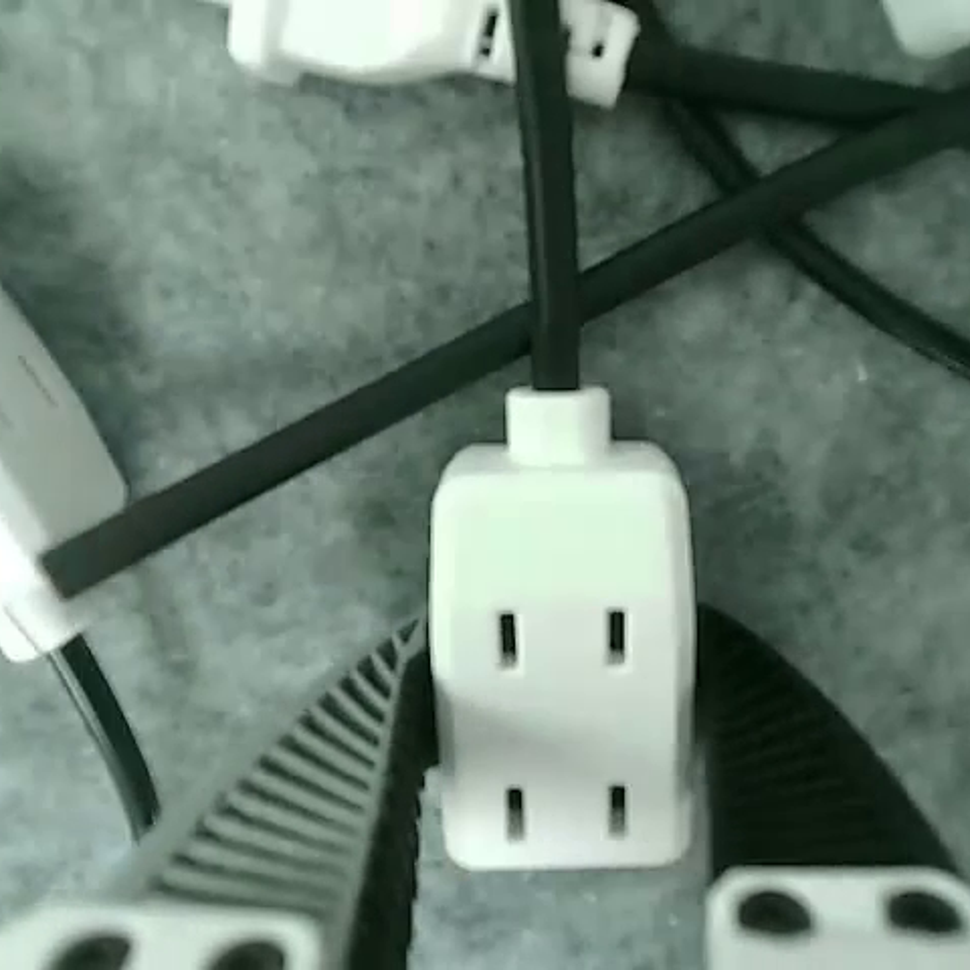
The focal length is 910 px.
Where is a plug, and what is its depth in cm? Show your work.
Pixel: (564, 597)
Edges: (562, 395), (562, 867)
Span in the image = 867 - 395 = 472 px
Physical span ≈ 5.4 cm
Depth = focal length × physical span / span in the image = 910 × 5.4 / 472 = 10.4 cm
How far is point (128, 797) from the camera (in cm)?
11.6
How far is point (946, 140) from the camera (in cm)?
10.0
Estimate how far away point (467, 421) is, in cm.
11.3
